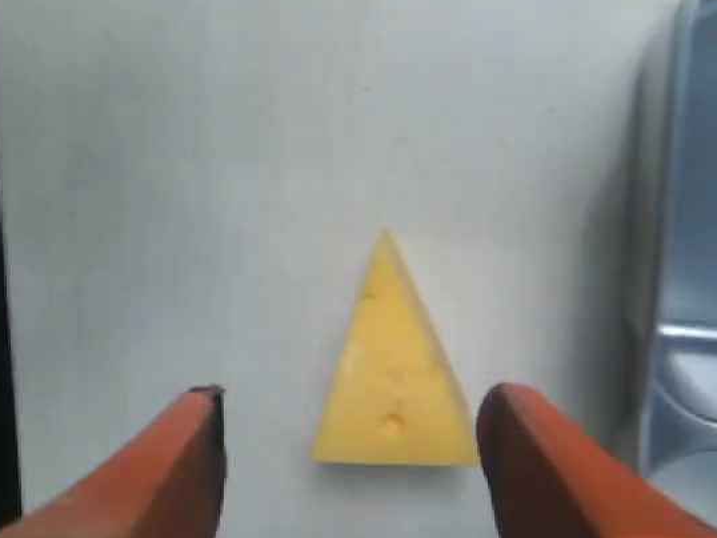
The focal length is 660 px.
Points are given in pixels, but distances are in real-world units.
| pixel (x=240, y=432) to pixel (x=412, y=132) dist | 11.9 cm |
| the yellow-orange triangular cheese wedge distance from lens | 19.5 cm |
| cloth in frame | No |
